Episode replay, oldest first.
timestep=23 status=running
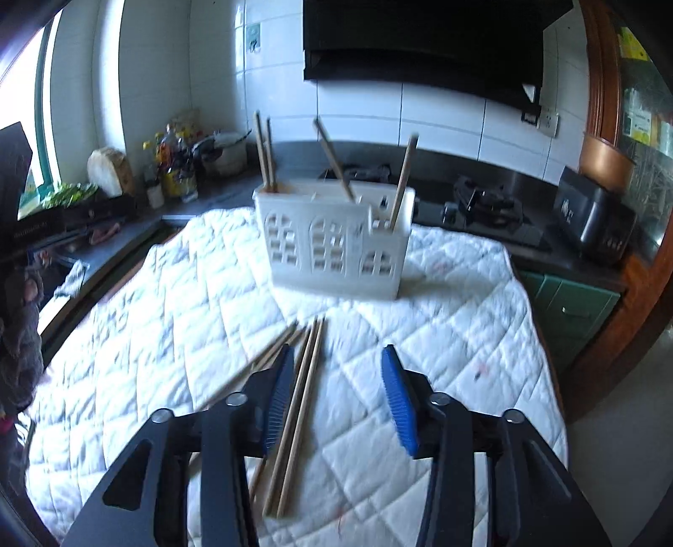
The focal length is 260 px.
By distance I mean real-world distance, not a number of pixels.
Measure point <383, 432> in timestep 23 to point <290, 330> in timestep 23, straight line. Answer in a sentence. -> That's roughly 16.2cm.
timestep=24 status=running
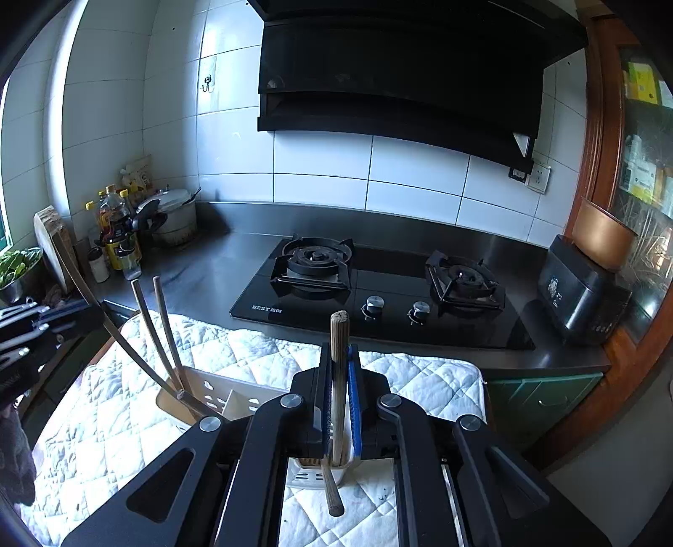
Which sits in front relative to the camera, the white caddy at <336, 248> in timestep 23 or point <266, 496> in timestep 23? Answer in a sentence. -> Point <266, 496> in timestep 23 is closer to the camera.
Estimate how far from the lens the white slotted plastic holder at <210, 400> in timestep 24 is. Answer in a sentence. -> I'd say 24.9cm.
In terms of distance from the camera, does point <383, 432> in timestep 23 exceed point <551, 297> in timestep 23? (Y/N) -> N
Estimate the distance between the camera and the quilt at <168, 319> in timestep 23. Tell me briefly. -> 32.3cm.
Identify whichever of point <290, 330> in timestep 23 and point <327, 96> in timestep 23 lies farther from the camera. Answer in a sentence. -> I think point <327, 96> in timestep 23.
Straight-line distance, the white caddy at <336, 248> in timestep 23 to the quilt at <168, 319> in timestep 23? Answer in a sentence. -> I'd say 26.6cm.
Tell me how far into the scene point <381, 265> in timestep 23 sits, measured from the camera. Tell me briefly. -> Maybe 32.0cm.
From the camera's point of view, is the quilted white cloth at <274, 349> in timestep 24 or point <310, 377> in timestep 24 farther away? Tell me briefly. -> The quilted white cloth at <274, 349> in timestep 24.
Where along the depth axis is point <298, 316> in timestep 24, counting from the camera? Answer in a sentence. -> I'd estimate 56.1cm.
